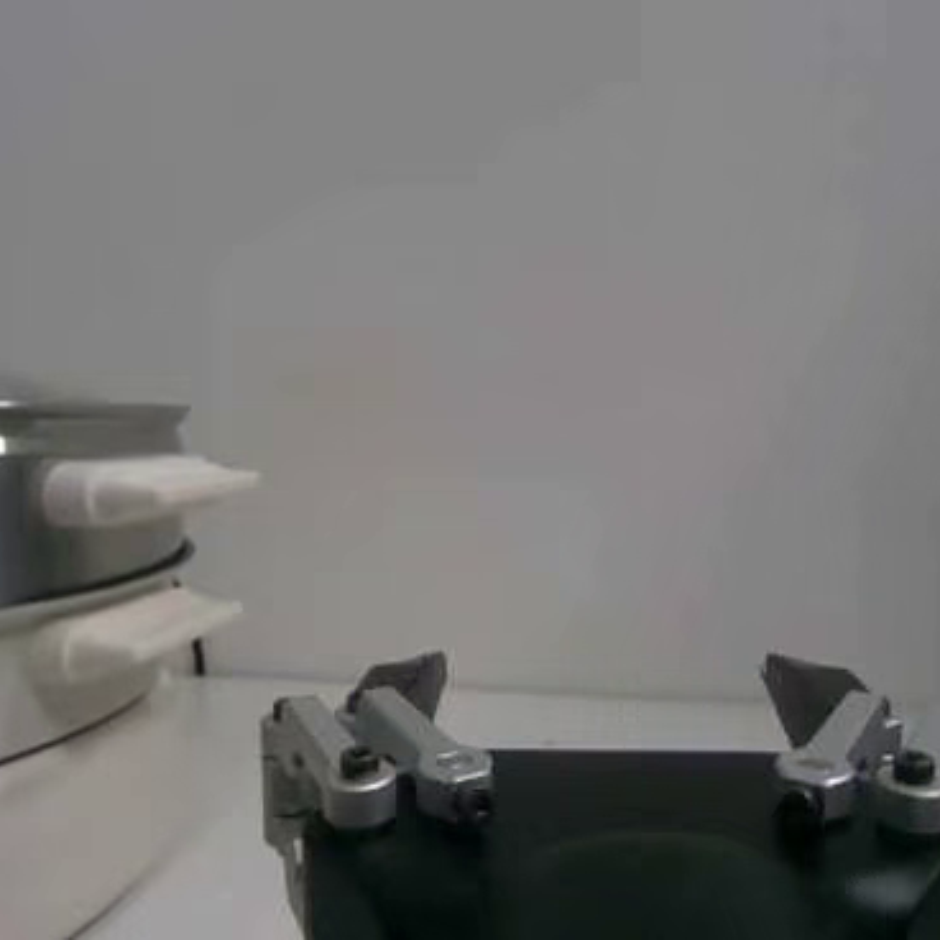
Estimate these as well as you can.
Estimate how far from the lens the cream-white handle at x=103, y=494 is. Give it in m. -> 0.317m
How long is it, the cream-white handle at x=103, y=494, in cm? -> 8.6cm
